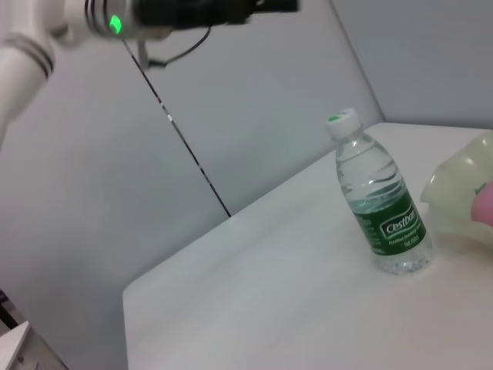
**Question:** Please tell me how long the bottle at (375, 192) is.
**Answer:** around 0.177 meters

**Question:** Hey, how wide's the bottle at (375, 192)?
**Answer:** around 0.058 meters

